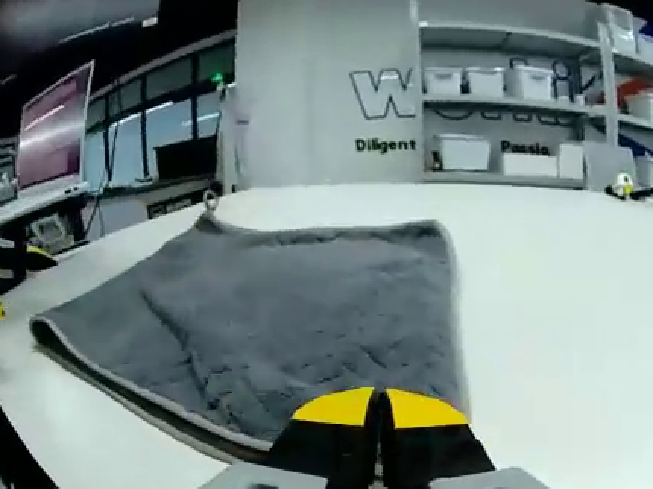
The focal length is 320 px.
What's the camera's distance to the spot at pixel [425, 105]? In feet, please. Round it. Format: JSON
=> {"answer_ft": 8}
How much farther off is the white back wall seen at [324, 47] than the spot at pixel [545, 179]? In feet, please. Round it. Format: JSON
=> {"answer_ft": 2}
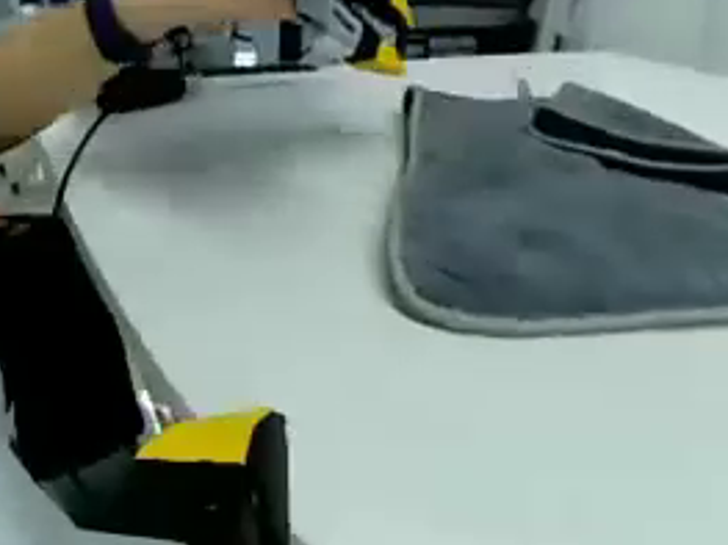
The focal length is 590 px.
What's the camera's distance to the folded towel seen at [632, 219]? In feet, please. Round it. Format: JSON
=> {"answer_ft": 1}
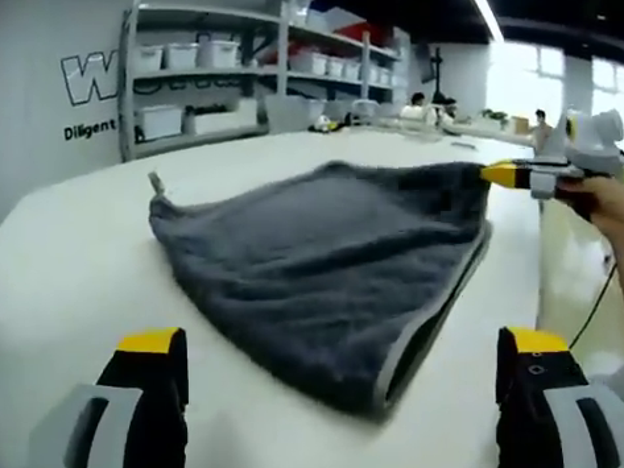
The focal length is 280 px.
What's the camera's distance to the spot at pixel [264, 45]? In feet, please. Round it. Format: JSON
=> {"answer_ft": 9}
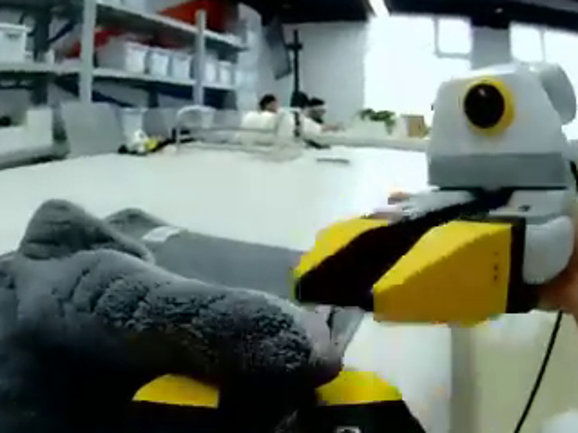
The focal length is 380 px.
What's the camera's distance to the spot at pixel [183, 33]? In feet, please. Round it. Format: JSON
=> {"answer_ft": 12}
